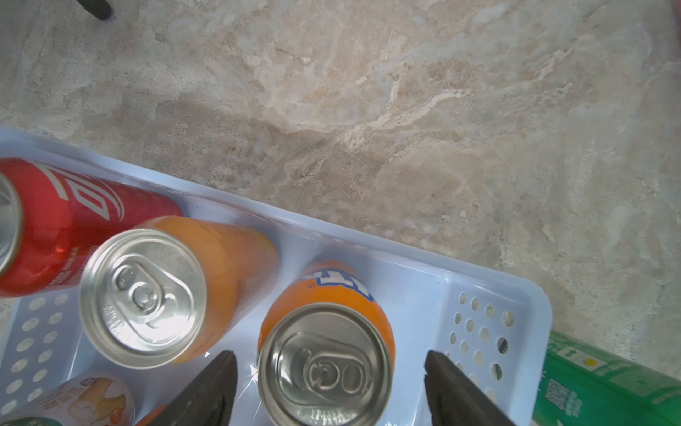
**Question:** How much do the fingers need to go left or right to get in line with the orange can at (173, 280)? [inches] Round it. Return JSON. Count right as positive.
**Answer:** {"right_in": -3}

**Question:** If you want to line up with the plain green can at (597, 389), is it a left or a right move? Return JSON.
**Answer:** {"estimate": "right"}

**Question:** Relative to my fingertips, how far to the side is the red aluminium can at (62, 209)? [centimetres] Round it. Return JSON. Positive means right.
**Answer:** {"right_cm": -13}

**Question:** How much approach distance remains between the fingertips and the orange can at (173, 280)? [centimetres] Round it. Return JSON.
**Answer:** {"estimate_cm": 2}

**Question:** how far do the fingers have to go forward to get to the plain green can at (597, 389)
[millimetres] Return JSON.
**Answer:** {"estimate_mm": 18}

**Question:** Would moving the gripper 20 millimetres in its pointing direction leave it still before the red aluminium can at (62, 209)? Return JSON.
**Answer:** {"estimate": true}

